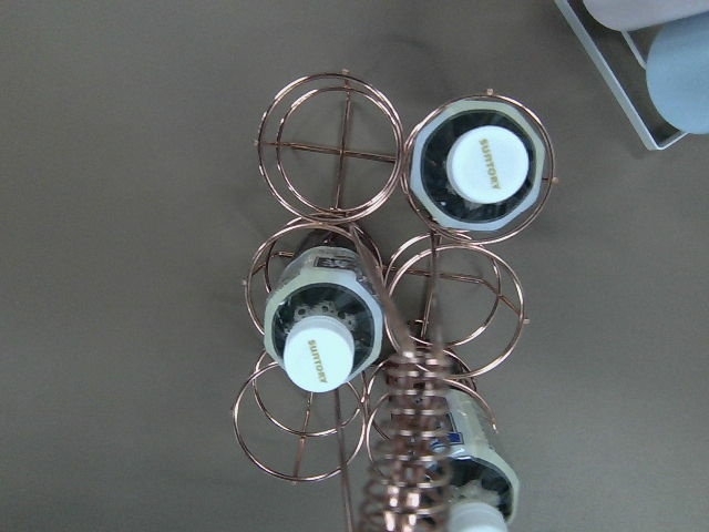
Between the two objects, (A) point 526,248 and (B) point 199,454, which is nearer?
(A) point 526,248

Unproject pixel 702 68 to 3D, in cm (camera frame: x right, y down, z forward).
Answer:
(18.6, -10.7, 27.4)

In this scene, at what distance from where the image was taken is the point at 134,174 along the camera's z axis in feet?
1.388

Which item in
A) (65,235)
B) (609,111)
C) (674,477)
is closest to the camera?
(609,111)

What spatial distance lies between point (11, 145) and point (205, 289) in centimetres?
19.5

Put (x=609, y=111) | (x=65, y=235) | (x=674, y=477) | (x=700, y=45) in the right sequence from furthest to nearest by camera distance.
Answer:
(x=674, y=477), (x=65, y=235), (x=609, y=111), (x=700, y=45)

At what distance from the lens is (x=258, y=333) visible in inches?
17.79

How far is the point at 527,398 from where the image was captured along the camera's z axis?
1.503 ft

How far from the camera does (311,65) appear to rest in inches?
15.82

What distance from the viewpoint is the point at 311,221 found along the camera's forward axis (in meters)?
0.415

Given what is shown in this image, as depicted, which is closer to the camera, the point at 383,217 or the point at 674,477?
the point at 383,217

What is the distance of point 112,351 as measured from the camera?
1.504 ft

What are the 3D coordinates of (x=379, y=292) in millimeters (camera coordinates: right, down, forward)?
(15, 14, 322)

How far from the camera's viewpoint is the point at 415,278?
0.437 meters

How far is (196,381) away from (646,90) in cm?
44.1

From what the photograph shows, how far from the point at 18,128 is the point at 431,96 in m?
0.334

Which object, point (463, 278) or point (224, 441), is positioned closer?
point (463, 278)

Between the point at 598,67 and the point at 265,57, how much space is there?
0.255m

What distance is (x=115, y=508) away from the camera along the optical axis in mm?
494

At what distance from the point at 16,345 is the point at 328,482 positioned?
30.8cm

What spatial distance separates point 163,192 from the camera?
0.426 meters

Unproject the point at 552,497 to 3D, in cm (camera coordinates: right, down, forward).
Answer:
(18.4, 21.2, 47.9)

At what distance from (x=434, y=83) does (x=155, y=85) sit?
220 mm
